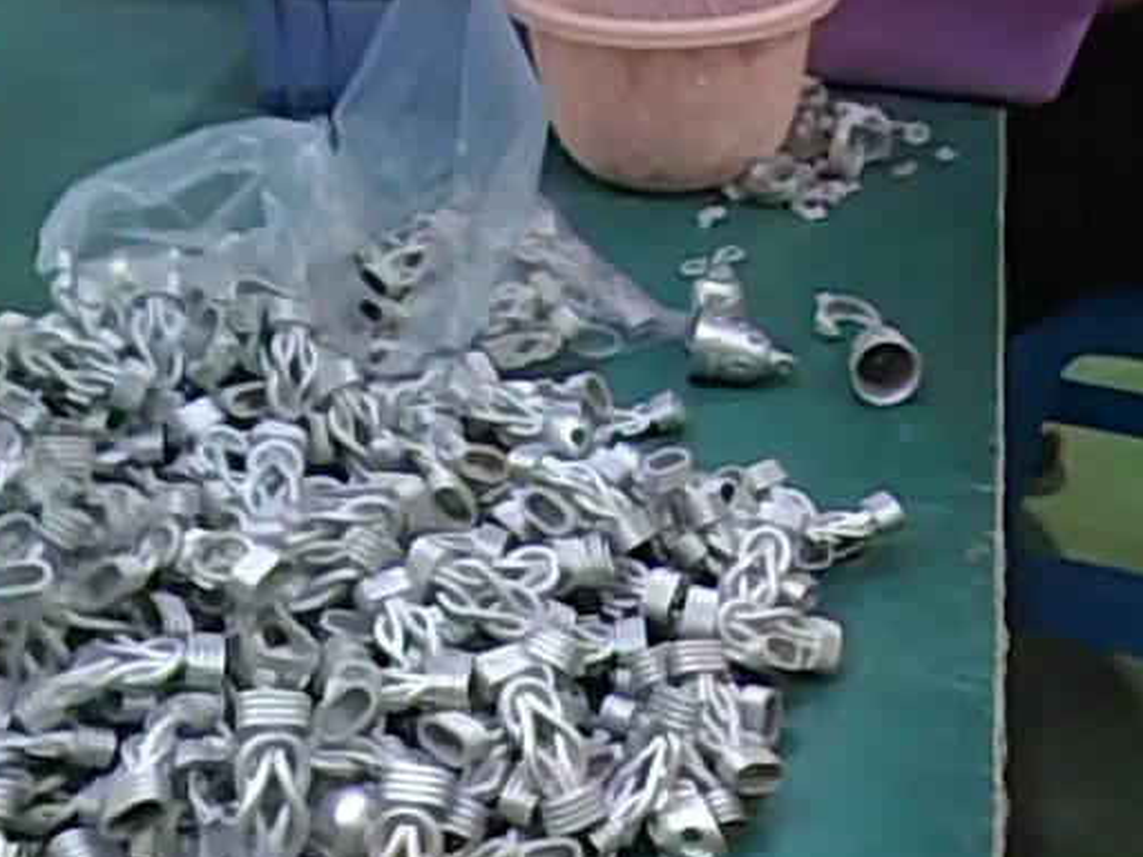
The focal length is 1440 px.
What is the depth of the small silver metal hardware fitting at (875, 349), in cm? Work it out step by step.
Endpoints: (828, 291), (898, 406)
Physical span: about 5.1 cm
Span in the image = sqrt((898 - 828)^2 + (406 - 291)^2) = 135 px
Depth = focal length * physical span / span in the image = 1440 * 5.1 / 135 = 54.4 cm
